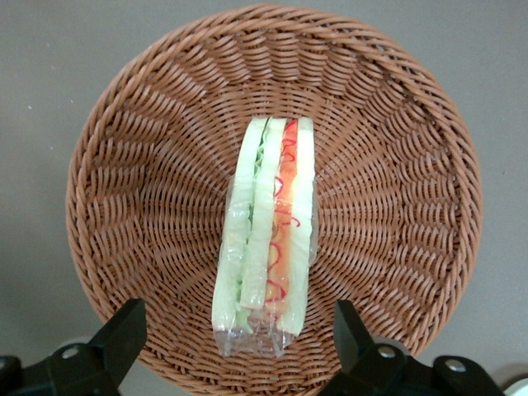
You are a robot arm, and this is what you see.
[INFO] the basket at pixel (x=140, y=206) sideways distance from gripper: 9.3 cm to the left
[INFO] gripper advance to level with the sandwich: 2.7 cm
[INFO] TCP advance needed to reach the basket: 11.1 cm
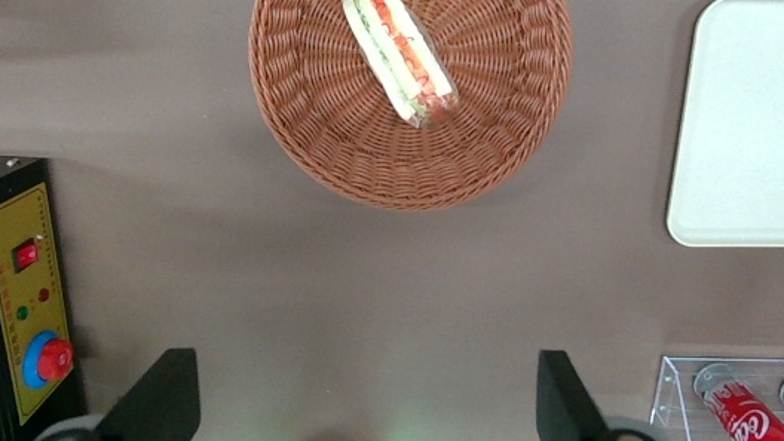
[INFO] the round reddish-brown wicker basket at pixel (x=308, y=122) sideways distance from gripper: 9.2 cm to the left
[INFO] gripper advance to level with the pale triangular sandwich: 34.2 cm
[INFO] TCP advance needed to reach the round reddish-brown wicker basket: 41.9 cm
